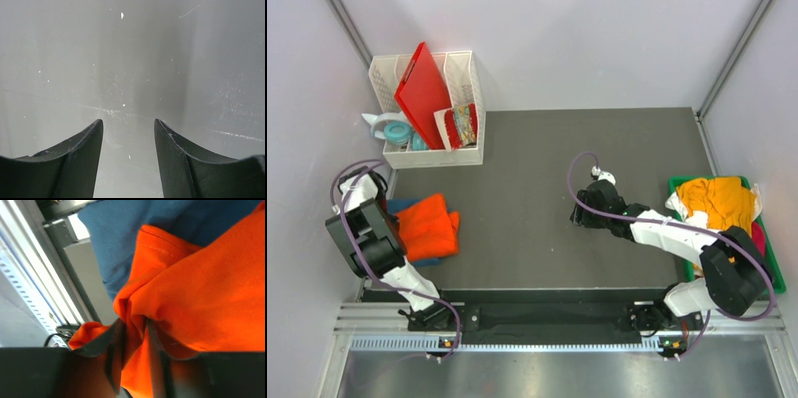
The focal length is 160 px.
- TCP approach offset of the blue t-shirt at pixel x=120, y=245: 4 cm
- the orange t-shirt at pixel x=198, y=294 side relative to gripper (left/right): right
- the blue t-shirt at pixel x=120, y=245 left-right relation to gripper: left
